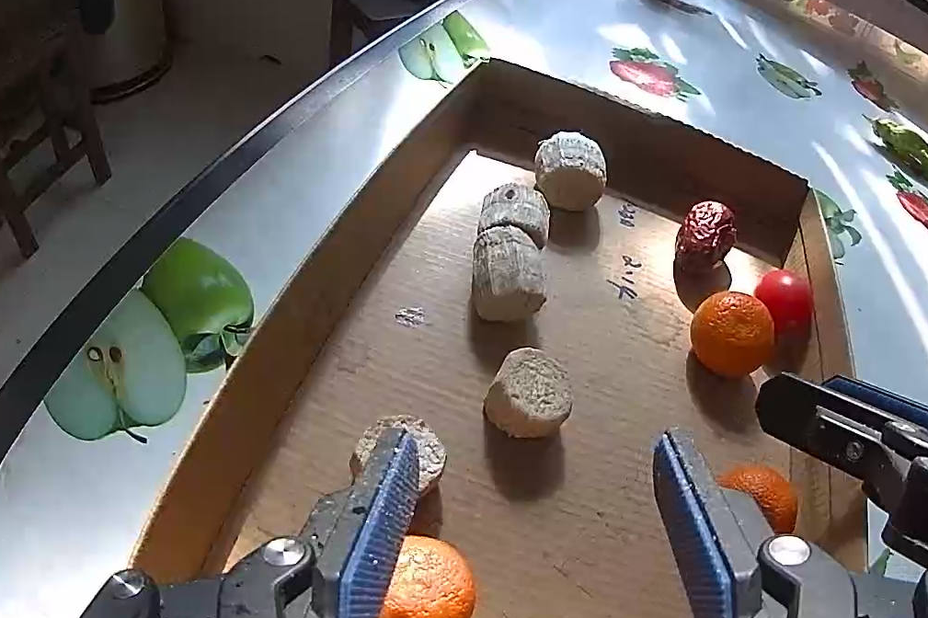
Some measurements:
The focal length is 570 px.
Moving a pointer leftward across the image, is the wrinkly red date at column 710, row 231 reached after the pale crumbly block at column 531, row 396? No.
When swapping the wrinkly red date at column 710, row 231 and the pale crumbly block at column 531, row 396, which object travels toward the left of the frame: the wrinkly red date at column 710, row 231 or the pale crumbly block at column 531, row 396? The wrinkly red date.
